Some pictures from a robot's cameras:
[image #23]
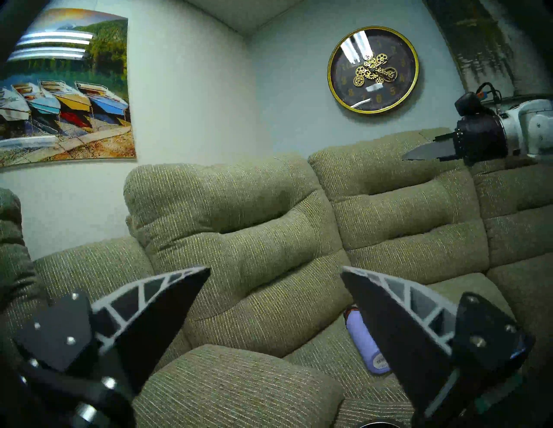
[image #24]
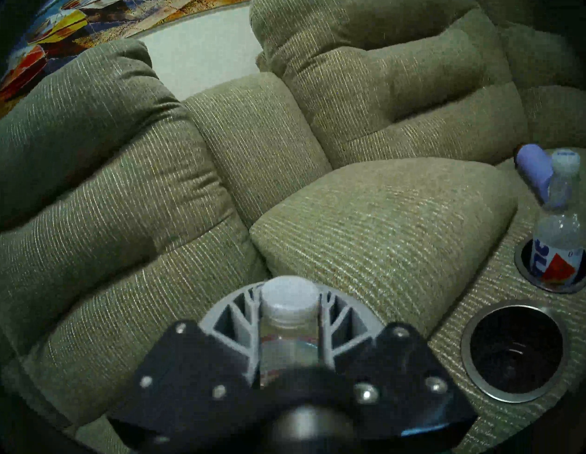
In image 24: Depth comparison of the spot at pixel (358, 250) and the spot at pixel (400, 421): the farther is the spot at pixel (358, 250).
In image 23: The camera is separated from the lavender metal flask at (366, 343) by seventeen inches.
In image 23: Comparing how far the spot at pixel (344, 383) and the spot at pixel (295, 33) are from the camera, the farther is the spot at pixel (295, 33).
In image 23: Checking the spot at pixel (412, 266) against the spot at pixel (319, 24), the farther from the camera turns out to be the spot at pixel (319, 24).
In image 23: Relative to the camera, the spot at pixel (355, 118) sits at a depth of fifty-four inches.
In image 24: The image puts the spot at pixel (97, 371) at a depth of twelve inches.
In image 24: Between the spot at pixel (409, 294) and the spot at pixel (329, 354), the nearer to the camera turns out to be the spot at pixel (329, 354).
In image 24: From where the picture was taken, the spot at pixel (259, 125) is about twenty-one inches away.
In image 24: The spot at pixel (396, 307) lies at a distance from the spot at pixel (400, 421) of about six inches.
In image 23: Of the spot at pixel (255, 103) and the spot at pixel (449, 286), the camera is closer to the spot at pixel (449, 286).
